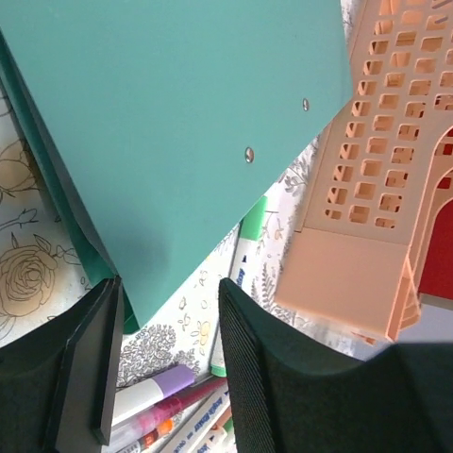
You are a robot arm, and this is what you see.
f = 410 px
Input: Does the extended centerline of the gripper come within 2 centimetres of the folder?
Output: no
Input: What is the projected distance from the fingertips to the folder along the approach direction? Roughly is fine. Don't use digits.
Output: seven centimetres
